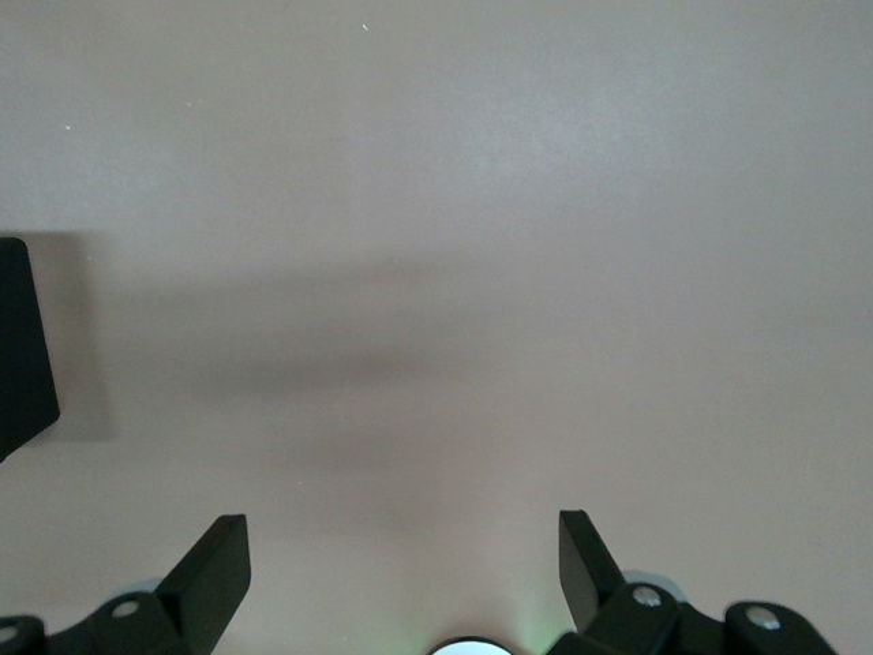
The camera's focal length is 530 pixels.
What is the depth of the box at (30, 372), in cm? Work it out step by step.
Physical size ≈ 21.0 cm
Endpoints: (30, 255), (30, 440)
Size in the image = 440 - 255 = 185 px
Depth = focal length × physical size / size in the image = 530 × 21.0 / 185 = 60.2 cm
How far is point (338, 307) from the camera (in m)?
0.599
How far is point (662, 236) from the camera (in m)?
0.559
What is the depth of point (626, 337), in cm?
58.8
